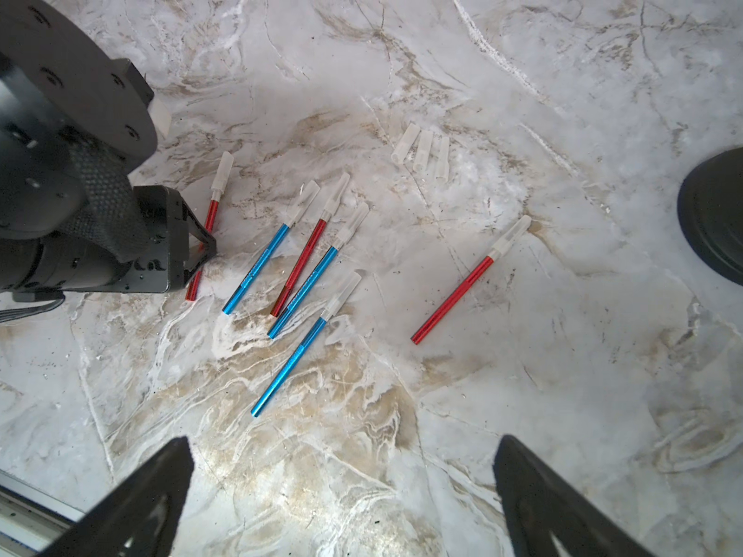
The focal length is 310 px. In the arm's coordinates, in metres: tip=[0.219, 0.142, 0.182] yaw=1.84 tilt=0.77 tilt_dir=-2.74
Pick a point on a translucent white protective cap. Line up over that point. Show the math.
Translucent white protective cap: at (311, 188)
Going straight down, the gripper lands at: (373, 408)
Offset right in the image ~ -0.054 m
Offset up in the image ~ 0.184 m
Image right, in the arm's axes = (cos(yaw), sin(yaw)) = (cos(1.84), sin(1.84)) = (-0.266, 0.964)
Image up, in the arm's axes = (-sin(yaw), cos(yaw)) = (-0.964, -0.266)
Move = offset right * image right + offset up * image up = -0.054 * (-0.266, 0.964) + 0.184 * (-0.964, -0.266) = (-0.163, -0.101) m
Goal = tip + move = (0.219, 0.142) + (-0.163, -0.101) = (0.056, 0.041) m
Distance to move = sqrt((-0.163)**2 + (-0.101)**2) = 0.192 m
Already lined up (within 0.02 m)? 0.192 >= 0.02, so no
